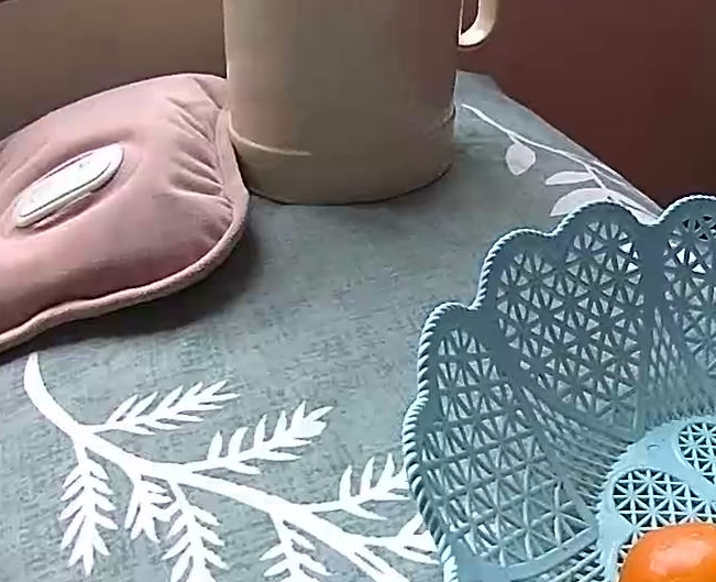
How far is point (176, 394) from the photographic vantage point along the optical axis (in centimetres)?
23.5

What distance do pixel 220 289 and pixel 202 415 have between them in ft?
0.22

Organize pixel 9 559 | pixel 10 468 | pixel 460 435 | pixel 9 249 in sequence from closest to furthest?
pixel 460 435
pixel 9 559
pixel 10 468
pixel 9 249

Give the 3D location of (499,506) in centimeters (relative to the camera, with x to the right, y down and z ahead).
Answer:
(3.6, 5.5, 16.3)

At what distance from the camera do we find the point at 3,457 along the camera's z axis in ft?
0.72

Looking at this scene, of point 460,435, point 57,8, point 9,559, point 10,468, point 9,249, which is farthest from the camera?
point 57,8

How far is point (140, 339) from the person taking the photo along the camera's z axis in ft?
0.85

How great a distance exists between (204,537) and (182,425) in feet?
0.15

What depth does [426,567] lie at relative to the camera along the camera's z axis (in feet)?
0.57

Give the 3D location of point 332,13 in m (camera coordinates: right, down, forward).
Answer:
(-0.017, -0.128, 0.296)

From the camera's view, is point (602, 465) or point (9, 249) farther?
point (9, 249)

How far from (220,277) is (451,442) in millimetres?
156

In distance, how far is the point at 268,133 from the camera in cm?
33.5

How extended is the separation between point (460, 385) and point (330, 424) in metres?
0.06

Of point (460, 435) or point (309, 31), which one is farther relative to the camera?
point (309, 31)

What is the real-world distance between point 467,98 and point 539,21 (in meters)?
0.24

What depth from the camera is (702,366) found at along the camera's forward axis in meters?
0.22

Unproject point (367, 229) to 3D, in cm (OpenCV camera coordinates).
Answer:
(0.4, -2.8, 31.4)

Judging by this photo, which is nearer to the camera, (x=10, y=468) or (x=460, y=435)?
(x=460, y=435)

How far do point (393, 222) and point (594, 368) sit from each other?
13.6cm

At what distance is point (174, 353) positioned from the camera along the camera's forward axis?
25.2cm

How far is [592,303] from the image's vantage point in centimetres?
21.5

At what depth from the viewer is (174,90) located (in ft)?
1.21
